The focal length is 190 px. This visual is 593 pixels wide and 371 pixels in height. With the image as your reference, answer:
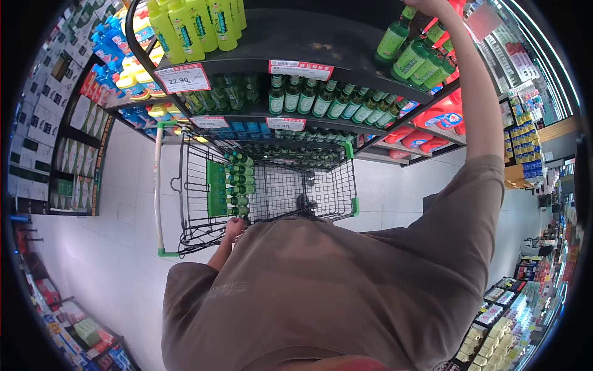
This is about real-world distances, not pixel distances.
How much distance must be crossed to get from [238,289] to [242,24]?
580 millimetres

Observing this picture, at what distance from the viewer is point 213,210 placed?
795mm

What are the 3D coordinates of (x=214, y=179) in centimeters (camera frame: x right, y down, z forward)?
(-38.7, -1.9, 81.8)

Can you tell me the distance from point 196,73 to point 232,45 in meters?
0.111

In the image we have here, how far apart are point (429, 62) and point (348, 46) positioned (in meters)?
0.217

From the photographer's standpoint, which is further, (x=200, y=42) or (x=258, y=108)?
(x=258, y=108)

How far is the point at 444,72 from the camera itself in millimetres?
310

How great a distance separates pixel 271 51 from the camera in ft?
1.227

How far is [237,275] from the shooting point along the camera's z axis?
10.82 inches

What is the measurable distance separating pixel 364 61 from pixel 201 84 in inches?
16.72

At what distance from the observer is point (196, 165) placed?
2.357 feet

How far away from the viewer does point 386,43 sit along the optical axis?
328 mm

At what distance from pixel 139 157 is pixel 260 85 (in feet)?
4.848

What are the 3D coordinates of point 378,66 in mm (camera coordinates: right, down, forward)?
(214, -312, 406)

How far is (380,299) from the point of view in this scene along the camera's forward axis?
0.642 ft

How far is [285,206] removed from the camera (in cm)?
115.2

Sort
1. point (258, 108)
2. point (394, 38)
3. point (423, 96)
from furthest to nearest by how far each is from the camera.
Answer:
1. point (258, 108)
2. point (423, 96)
3. point (394, 38)

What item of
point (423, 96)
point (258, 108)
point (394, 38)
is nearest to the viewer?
point (394, 38)

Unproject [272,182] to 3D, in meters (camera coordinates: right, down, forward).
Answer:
(-0.154, -0.007, 1.116)

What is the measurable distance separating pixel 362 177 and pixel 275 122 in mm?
1199

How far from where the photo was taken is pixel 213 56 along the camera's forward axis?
0.349 meters
